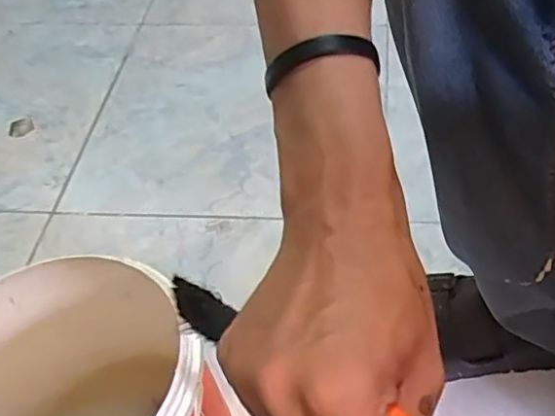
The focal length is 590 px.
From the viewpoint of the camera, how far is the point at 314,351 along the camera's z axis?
212 mm

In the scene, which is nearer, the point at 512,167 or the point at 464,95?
the point at 464,95

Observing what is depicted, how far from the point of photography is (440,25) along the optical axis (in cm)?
27.8

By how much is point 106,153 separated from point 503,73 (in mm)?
630

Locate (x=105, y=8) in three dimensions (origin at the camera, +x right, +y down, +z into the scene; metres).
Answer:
(-0.297, -0.350, 1.096)

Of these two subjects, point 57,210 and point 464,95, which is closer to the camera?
point 464,95

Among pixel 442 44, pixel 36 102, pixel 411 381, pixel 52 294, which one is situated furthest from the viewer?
pixel 36 102

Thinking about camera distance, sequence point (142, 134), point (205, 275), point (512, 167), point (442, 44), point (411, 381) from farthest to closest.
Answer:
point (142, 134)
point (205, 275)
point (512, 167)
point (442, 44)
point (411, 381)

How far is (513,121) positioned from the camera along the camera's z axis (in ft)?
0.990

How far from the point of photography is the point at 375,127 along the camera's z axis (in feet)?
0.823

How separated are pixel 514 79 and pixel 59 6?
1040 mm

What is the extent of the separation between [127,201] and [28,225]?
0.119 m

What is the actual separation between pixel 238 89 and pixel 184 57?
0.419 feet

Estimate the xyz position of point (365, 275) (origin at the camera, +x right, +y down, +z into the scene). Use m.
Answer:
(0.035, 0.027, 0.232)

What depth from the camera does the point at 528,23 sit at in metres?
0.247

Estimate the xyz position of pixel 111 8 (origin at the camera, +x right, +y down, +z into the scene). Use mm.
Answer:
(-286, -350, 1093)

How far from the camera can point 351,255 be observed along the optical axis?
236 millimetres

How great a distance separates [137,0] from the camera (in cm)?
110.2

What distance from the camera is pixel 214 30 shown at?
98.9 cm

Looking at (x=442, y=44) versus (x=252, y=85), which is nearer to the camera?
(x=442, y=44)

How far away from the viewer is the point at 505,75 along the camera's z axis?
0.284 meters

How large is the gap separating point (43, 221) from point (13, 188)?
0.272ft
